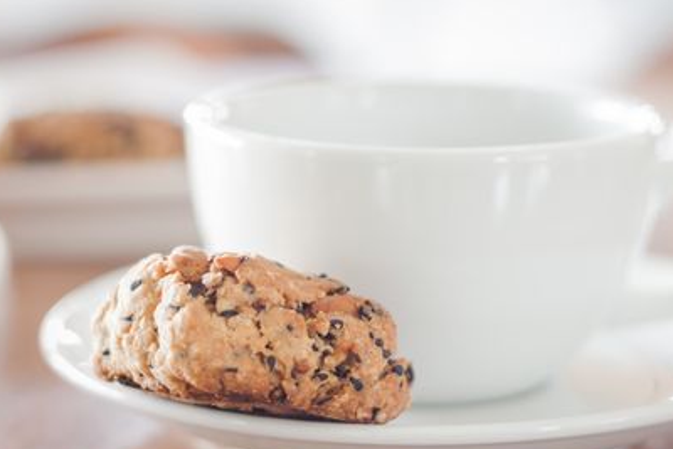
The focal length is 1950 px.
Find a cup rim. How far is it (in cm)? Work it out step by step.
Position in the image: (219, 96)
Edges: (182, 113), (667, 123)
Apparent size = √((667 − 182)² + (123 − 113)²) = 485 px
Physical size ≈ 10.0 cm
Distance = focal length × physical size / apparent size = 1950 × 10.0 / 485 = 40.2 cm
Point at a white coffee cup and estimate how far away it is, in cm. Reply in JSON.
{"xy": [463, 212], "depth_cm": 36.9}
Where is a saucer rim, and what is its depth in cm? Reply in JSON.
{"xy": [416, 431], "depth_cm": 33.3}
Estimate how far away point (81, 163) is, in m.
0.54
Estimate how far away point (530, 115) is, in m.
0.44
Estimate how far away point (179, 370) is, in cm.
33.1
